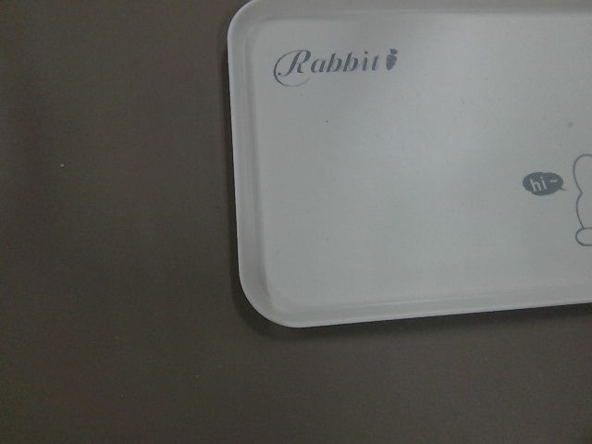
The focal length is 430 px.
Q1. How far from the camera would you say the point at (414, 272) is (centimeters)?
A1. 27 cm

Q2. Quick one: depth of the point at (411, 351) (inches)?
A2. 10 in

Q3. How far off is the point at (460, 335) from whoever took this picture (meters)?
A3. 0.26 m

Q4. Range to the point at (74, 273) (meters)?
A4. 0.25 m

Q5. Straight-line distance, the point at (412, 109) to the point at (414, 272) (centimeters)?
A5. 11 cm

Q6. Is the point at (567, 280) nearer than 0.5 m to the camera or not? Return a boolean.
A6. true

